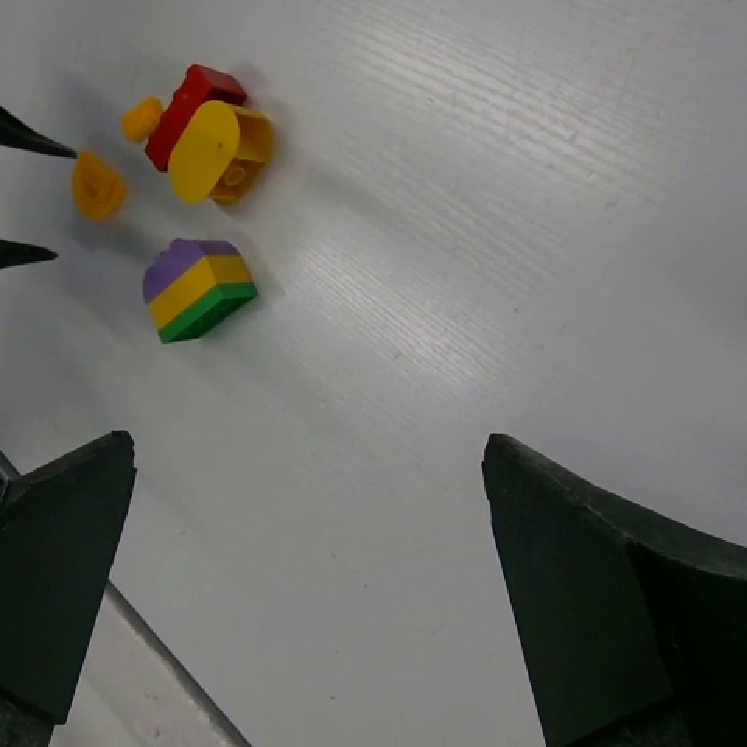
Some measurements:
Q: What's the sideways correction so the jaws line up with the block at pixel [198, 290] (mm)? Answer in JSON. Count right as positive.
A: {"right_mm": -75}
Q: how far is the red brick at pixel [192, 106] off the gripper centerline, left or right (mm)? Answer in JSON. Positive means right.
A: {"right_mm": -75}
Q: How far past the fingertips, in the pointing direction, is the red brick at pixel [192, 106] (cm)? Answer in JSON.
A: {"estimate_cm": 25.7}
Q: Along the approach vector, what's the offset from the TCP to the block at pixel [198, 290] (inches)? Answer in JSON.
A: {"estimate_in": 7.5}
